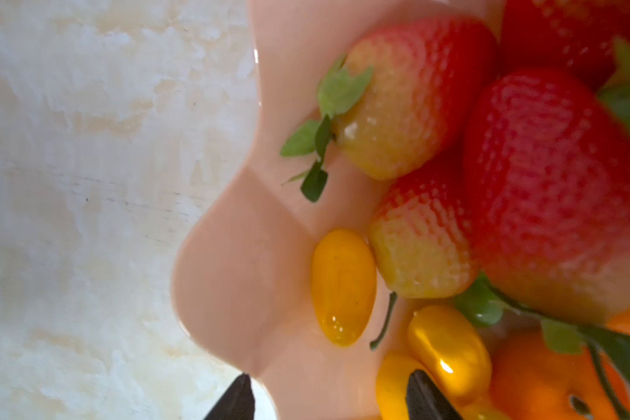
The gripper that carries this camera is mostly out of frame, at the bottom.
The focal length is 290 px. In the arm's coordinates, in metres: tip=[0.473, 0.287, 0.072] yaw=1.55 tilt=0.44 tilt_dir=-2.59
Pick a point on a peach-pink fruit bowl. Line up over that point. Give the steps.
Peach-pink fruit bowl: pixel (231, 266)
Going straight down, the gripper lands at: (348, 354)
Offset right in the picture: about -0.035 m
Offset up in the picture: about 0.037 m
Picture right, in the arm's axes = (cos(yaw), sin(yaw)) = (cos(1.55), sin(1.55)) = (0.021, 1.000)
Picture up, in the arm's axes = (-sin(yaw), cos(yaw)) = (-1.000, 0.021)
Move = offset right * picture right + offset up * picture up = -0.035 * (0.021, 1.000) + 0.037 * (-1.000, 0.021) = (-0.038, -0.034) m
Goal = tip + move = (0.473, 0.287) + (-0.038, -0.034) = (0.435, 0.253) m
Distance to move = sqrt((-0.038)^2 + (-0.034)^2) = 0.051 m
Lined up to begin with (within 0.02 m)? 0.051 >= 0.02, so no
